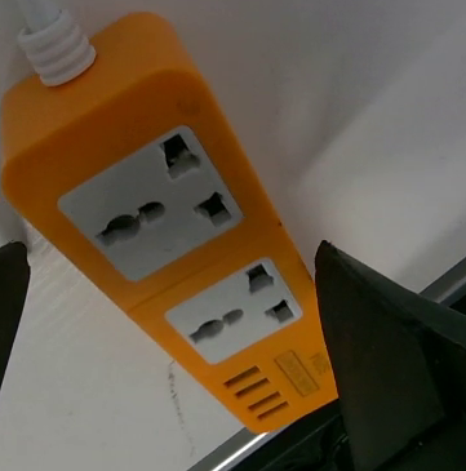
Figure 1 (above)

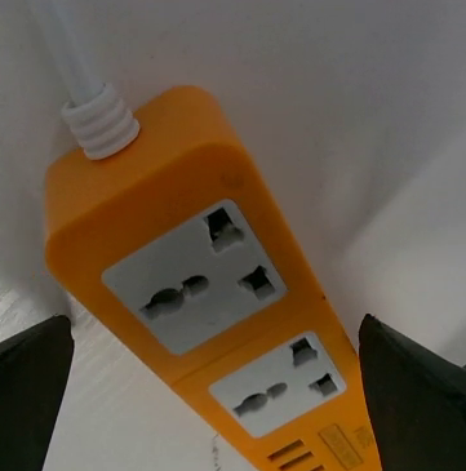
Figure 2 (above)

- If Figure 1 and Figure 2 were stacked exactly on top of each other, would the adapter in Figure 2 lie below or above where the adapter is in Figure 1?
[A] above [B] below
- [B] below
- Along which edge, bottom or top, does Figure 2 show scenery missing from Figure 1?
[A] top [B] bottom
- [A] top
